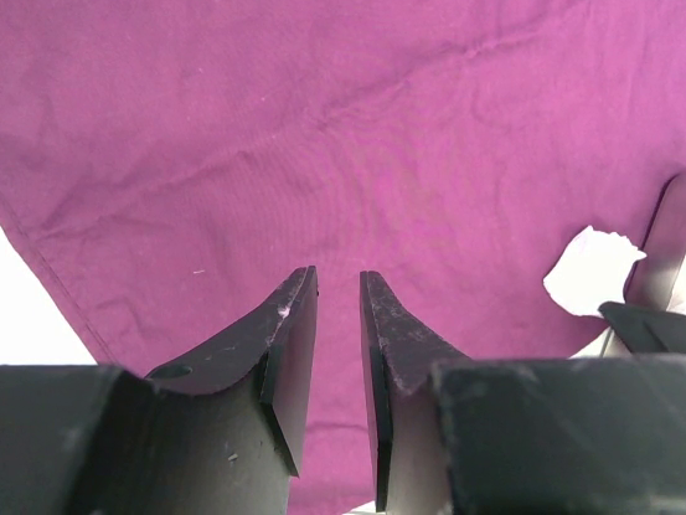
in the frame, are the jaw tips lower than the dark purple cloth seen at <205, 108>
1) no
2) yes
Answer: 2
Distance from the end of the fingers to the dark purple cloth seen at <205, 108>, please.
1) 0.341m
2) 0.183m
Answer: 2
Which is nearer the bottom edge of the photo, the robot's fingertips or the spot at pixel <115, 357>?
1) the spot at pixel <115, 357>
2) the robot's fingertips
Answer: 1
